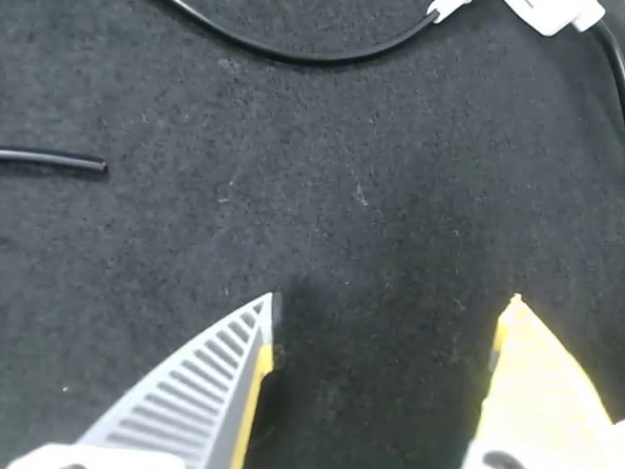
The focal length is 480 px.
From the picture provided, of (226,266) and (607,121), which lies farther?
(607,121)

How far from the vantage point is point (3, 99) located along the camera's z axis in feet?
0.464

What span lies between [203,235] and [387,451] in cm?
9.3

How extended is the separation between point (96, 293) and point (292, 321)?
6.0 centimetres

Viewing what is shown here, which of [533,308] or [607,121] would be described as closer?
[533,308]

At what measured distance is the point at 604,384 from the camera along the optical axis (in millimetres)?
193

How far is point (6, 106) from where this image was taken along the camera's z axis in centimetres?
14.1

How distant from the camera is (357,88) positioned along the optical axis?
18.5 cm

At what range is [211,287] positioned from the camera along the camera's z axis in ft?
0.491

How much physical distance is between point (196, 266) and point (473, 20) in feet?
0.537

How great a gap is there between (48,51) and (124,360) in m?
0.099

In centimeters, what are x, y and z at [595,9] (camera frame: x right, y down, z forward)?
(12.0, -9.6, 20.6)

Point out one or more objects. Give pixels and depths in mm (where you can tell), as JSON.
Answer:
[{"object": "black table", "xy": [377, 176], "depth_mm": 180}, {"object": "black cable", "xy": [293, 57]}, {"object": "white connector", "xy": [549, 3], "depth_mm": 208}]

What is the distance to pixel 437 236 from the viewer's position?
183 mm

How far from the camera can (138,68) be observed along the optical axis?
15.8cm

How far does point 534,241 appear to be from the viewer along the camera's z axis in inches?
7.78

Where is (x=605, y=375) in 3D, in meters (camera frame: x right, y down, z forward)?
(0.118, 0.057, 0.194)

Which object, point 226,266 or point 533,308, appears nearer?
point 226,266
